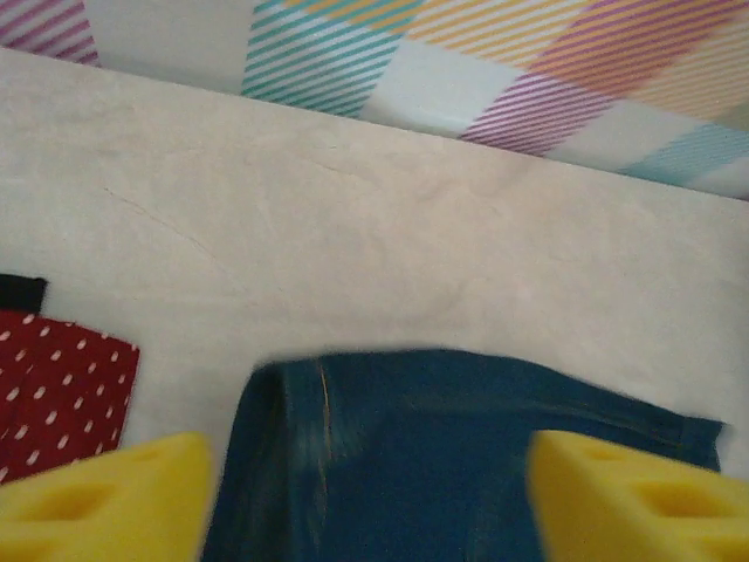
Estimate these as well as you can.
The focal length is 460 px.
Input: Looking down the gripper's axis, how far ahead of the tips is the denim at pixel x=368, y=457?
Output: Looking down the gripper's axis, the fingertips are behind the denim at pixel x=368, y=457 by 0.138 metres.
